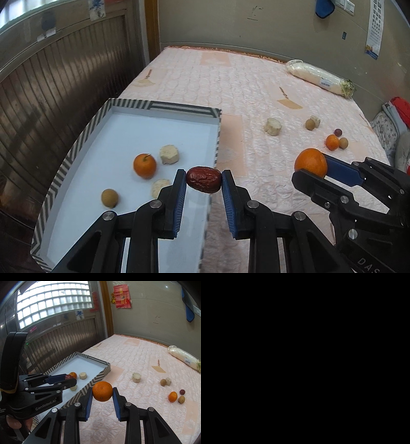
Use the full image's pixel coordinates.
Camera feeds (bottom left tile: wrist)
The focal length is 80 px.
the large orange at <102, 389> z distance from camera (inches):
4.2
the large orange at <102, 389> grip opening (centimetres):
3.1
